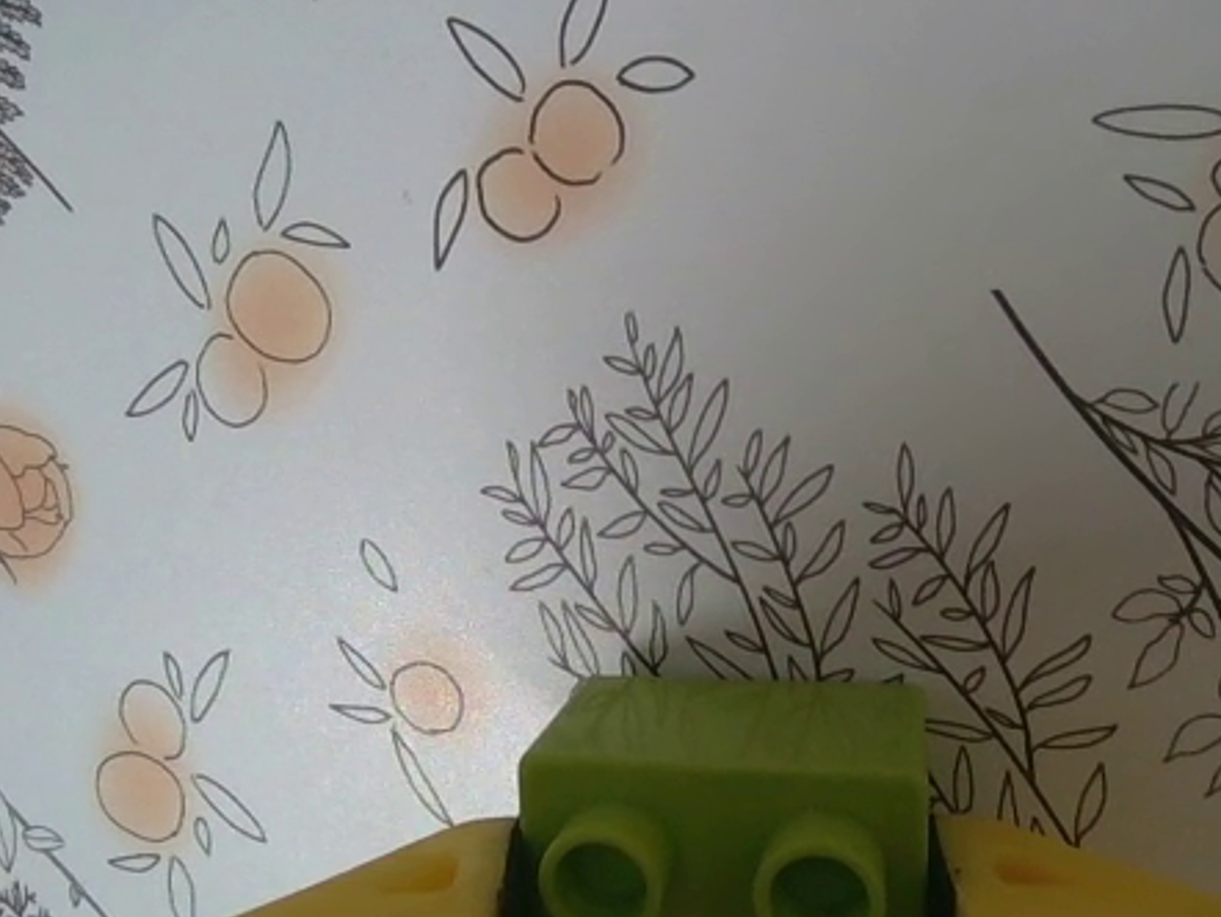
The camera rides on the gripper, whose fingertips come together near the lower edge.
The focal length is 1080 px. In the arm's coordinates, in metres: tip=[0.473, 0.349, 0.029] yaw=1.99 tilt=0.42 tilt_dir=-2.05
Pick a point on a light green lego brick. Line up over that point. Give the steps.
Light green lego brick: at (719, 865)
Spot straight below the gripper: (726, 874)
Offset right in the picture ≈ 0.002 m
Offset up in the picture ≈ 0.005 m
Picture right, in the arm's axes = (cos(yaw), sin(yaw)) = (cos(1.99), sin(1.99)) = (-0.407, 0.913)
Picture up, in the arm's axes = (-sin(yaw), cos(yaw)) = (-0.913, -0.407)
Move = offset right × picture right + offset up × picture up = 0.002 × (-0.407, 0.913) + 0.005 × (-0.913, -0.407) = (-0.005, 0.000) m
Goal = tip + move = (0.473, 0.349) + (-0.005, 0.000) = (0.468, 0.349) m
Distance to move = √((-0.005)² + 0.000²) = 0.005 m
Lined up already (within 0.02 m)? 0.005 < 0.02, so yes
